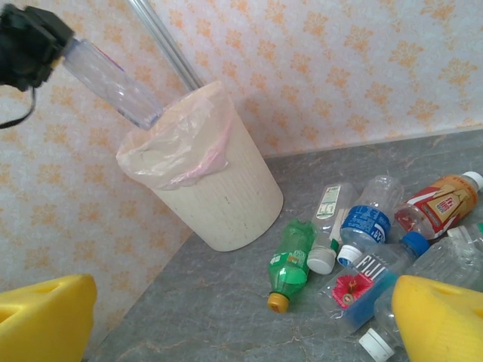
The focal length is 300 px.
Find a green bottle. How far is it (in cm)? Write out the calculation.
Pixel: (287, 268)
Edge pixels: (270, 262), (308, 270)
Apparent size = √((308 − 270)² + (270 − 262)²) = 39 px
Actual size ≈ 6.0 cm
Distance from the camera = focal length × actual size / apparent size = 300 × 6.0 / 39 = 46.2 cm
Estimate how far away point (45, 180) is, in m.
0.66
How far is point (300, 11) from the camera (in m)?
0.61
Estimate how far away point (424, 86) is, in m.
0.57
